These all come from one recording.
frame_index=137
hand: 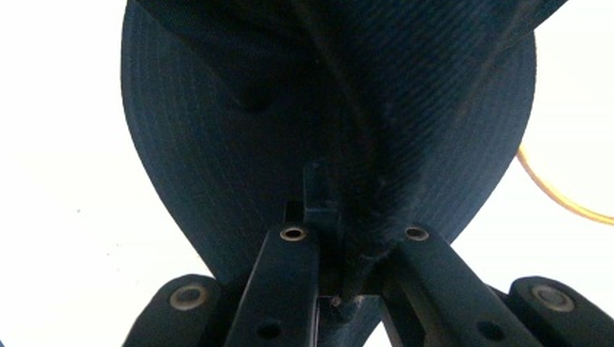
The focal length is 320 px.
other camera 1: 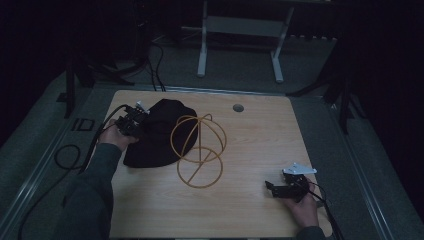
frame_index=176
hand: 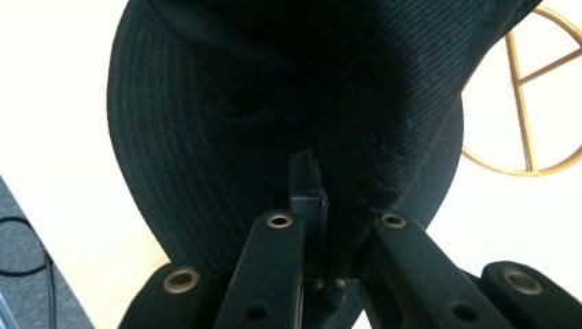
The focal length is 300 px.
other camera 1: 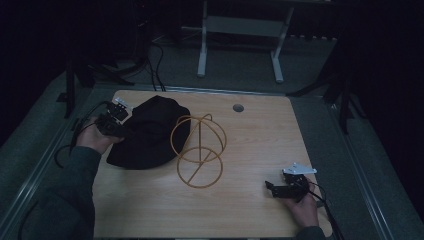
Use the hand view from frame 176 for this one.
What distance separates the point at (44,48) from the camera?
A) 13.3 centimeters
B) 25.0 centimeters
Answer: B)
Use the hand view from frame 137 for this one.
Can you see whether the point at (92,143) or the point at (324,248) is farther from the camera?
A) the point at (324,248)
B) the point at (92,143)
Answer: B)
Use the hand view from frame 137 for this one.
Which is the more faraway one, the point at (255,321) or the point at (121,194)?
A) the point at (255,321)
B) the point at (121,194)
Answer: B)
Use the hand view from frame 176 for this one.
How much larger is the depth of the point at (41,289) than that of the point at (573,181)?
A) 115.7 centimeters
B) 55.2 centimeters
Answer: B)
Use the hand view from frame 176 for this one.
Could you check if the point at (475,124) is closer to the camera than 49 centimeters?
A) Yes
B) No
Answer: A)
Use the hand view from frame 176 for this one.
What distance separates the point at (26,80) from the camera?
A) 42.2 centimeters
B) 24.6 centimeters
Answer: B)
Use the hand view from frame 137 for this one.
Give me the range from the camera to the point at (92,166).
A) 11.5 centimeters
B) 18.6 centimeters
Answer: B)
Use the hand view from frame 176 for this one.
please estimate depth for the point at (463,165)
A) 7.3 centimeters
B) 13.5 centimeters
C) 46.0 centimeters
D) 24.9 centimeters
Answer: D)
